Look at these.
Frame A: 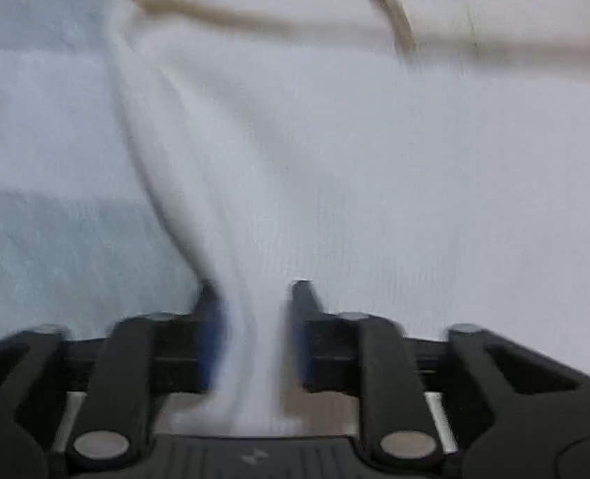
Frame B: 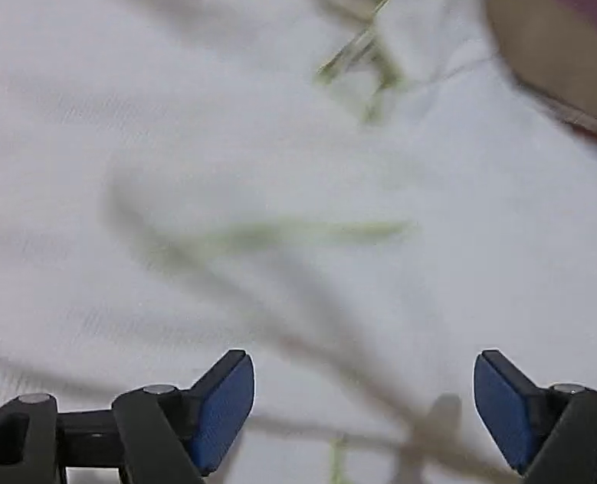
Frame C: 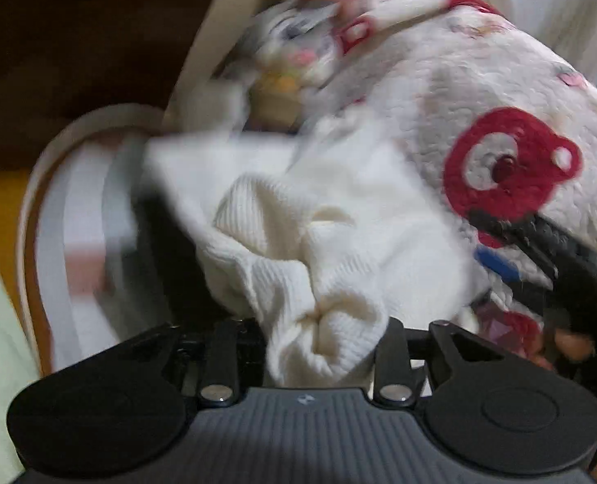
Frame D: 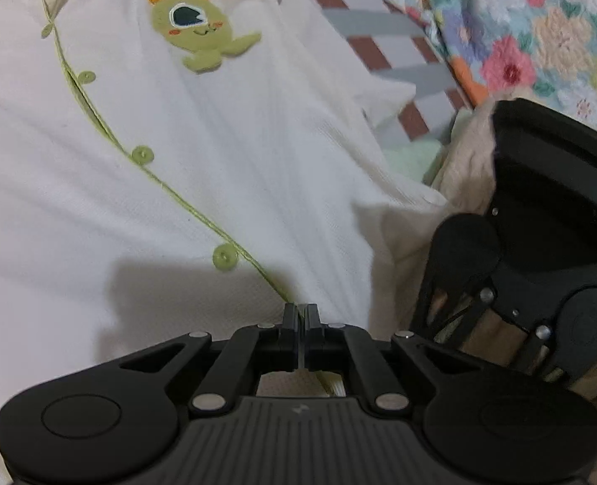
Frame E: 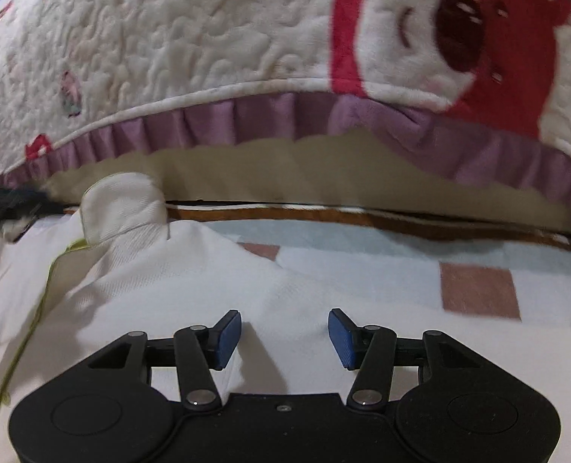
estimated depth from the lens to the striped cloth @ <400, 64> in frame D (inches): 16.4
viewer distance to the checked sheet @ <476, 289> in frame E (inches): 6.8
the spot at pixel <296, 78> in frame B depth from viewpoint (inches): 10.9
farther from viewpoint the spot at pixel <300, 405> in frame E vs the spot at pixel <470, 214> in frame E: spot at pixel <470, 214> in frame E
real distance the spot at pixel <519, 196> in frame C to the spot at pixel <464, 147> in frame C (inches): 5.1
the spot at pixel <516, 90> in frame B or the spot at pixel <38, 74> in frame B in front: spot at pixel <38, 74> in frame B
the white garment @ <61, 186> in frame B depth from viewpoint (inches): 8.3
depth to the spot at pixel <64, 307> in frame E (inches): 8.6
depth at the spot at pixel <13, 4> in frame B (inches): 10.2
